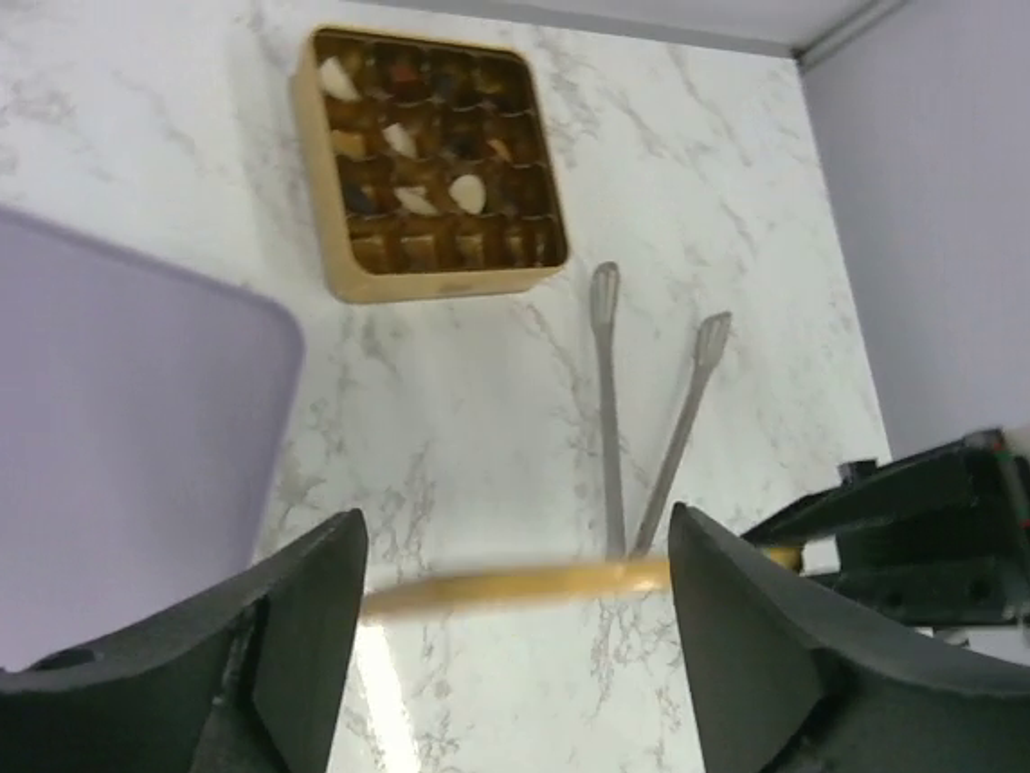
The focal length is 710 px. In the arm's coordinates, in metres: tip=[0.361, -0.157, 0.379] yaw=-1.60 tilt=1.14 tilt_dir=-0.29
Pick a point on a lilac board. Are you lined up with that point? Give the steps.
Lilac board: pixel (117, 386)
Going straight down, the gripper lands at: (254, 557)
Gap right in the image ≈ -0.089 m
Gap up in the image ≈ 0.104 m
Image right, in the arm's axes = (cos(yaw), sin(yaw)) = (cos(-1.60), sin(-1.60)) = (-0.029, -1.000)
Image up, in the arm's axes = (-sin(yaw), cos(yaw)) = (1.000, -0.029)
Move = gap right × image right + gap up × image up = -0.089 × (-0.029, -1.000) + 0.104 × (1.000, -0.029) = (0.107, 0.086) m
New position = tip + move = (0.361, -0.157) + (0.107, 0.086) = (0.468, -0.071) m
Length of the move = √(0.107² + 0.086²) = 0.137 m
Lined up (within 0.02 m)? 0.137 ≥ 0.02, so no
